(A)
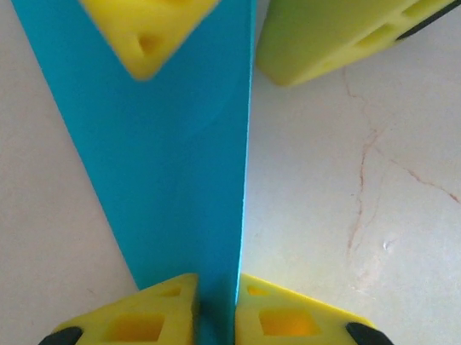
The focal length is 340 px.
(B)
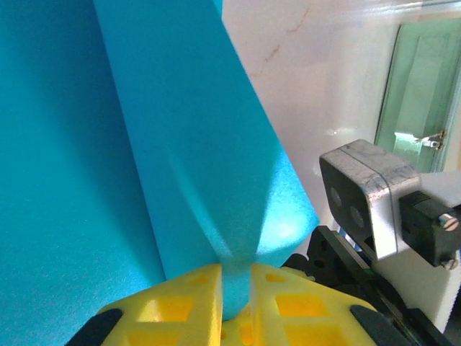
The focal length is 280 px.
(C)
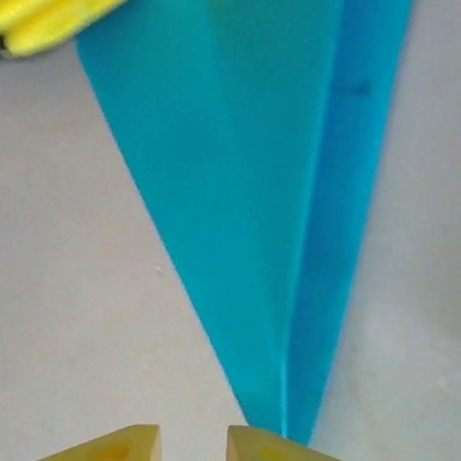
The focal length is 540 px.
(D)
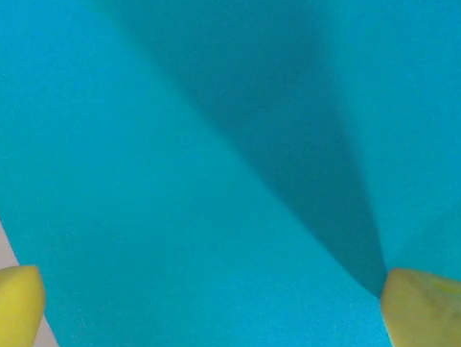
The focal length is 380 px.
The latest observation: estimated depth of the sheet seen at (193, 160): 10.2 centimetres.
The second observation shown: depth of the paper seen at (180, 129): 7.8 centimetres.
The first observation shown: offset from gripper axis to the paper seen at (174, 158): 1.3 centimetres to the left / 2.8 centimetres up.
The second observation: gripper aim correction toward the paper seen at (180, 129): 1.6 centimetres to the left / 4.9 centimetres up.
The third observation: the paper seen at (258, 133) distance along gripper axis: 5.5 centimetres.
